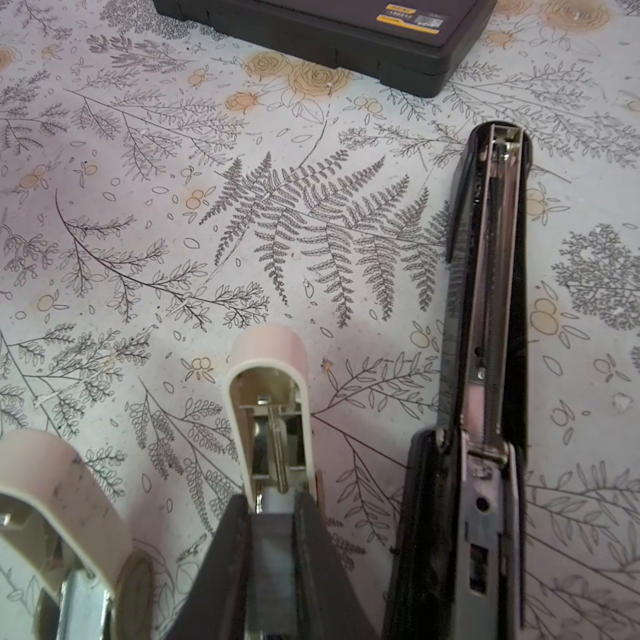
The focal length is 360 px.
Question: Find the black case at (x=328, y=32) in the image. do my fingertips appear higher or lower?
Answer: Lower

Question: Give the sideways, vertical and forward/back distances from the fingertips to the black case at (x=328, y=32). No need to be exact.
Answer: Right by 4cm, up by 13cm, forward by 21cm

